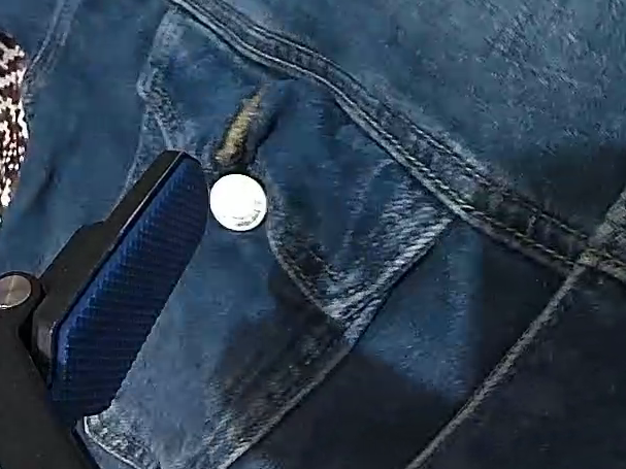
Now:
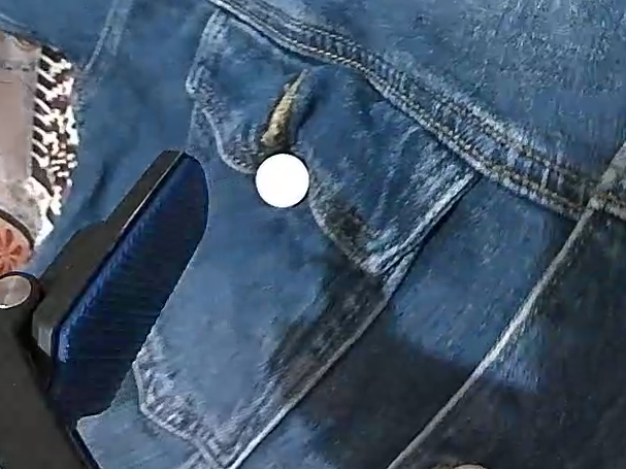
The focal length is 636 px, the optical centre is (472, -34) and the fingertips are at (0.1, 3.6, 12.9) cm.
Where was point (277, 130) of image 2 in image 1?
[234, 149]
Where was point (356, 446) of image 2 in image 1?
out of view
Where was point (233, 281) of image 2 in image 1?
[186, 303]
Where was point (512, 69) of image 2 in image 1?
[499, 102]
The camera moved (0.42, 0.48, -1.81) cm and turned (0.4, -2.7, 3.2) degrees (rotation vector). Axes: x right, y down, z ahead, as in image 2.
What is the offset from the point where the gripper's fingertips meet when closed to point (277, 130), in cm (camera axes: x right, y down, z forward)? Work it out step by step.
Match in image 1: (234, 149)
Lens distortion: too large to triangulate
Estimated depth ~ 18.6 cm
Right of the camera ~ -6.0 cm
Down from the camera ~ 5.1 cm
Offset = (right, down, depth) - fingertips = (-6.0, 5.1, 18.6) - (0.1, 3.6, 12.9) = (-6.1, 1.5, 5.7) cm
If I closed now, would that point be between the fingertips? no
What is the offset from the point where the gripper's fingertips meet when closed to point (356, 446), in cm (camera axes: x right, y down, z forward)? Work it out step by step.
Match in image 1: out of view, so can't triangulate
Estimated depth ~ 12.3 cm
Right of the camera ~ -2.9 cm
Down from the camera ~ 12.0 cm
Offset = (right, down, depth) - fingertips = (-2.9, 12.0, 12.3) - (0.1, 3.6, 12.9) = (-3.0, 8.4, -0.6) cm
If I closed now, would that point be between the fingertips? no
